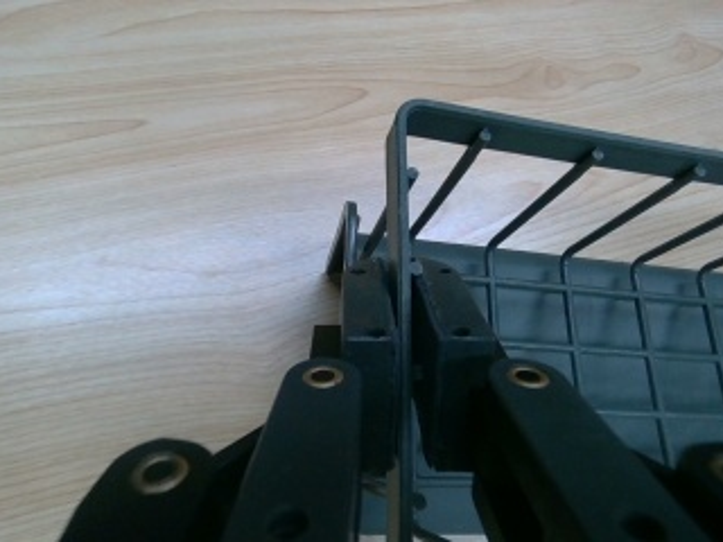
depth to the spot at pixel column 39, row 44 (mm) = 196
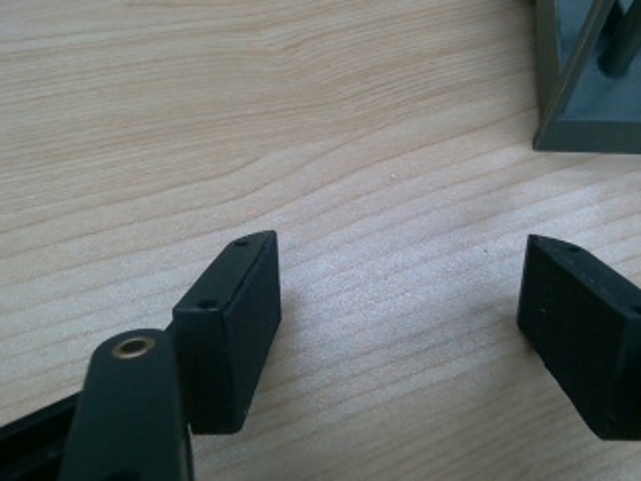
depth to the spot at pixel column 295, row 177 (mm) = 130
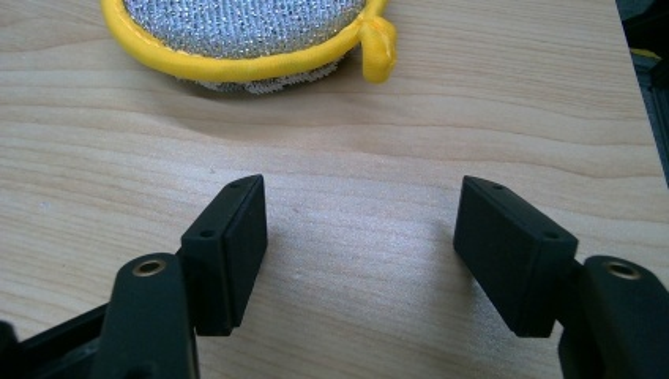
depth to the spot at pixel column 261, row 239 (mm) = 92
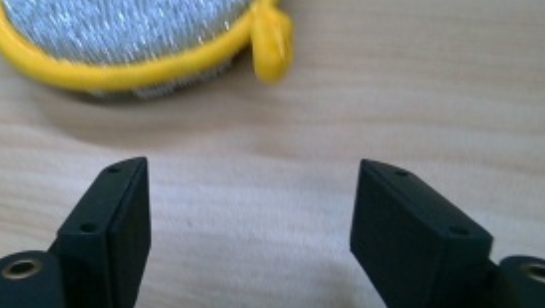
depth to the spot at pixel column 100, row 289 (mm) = 69
